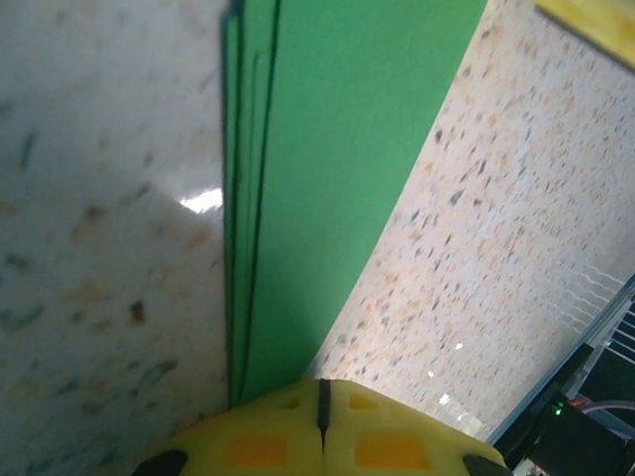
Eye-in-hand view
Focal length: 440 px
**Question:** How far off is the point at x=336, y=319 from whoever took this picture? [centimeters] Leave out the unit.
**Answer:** 9

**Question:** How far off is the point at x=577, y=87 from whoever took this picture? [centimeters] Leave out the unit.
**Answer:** 12

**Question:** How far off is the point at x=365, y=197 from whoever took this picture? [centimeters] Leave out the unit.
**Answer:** 7

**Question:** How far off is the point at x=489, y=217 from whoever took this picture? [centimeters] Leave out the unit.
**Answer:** 12

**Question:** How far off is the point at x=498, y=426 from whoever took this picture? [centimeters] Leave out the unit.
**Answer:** 31

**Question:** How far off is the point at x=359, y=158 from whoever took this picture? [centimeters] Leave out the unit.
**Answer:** 7

